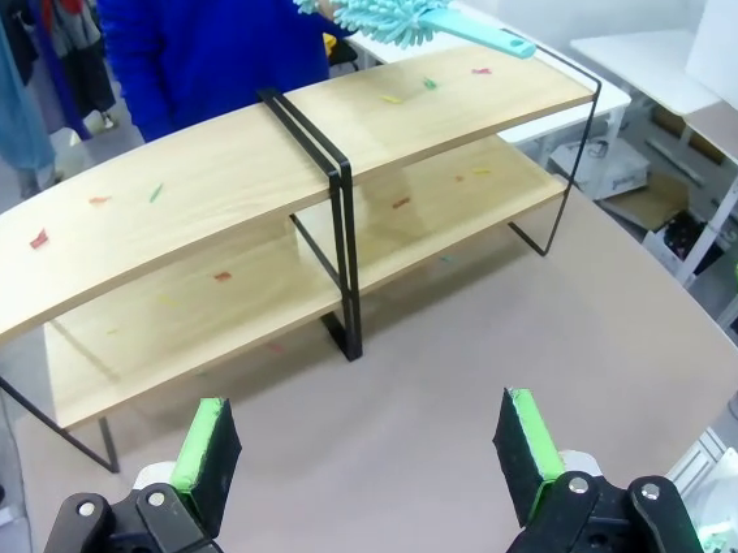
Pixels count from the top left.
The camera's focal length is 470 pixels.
**Question:** For this image, determine the depth of the point at x=46, y=518. Answer in a sentence.
**Answer:** The depth is 0.528 meters.

**Question:** Farther one, the point at x=683, y=470 or the point at x=193, y=358? Answer in a sentence.
**Answer:** The point at x=683, y=470 is the more distant one.

**Question:** In terms of distance to the camera, which is greater: the point at x=379, y=354 or the point at x=410, y=506? Answer in a sentence.
**Answer:** The point at x=379, y=354 lies farther out.

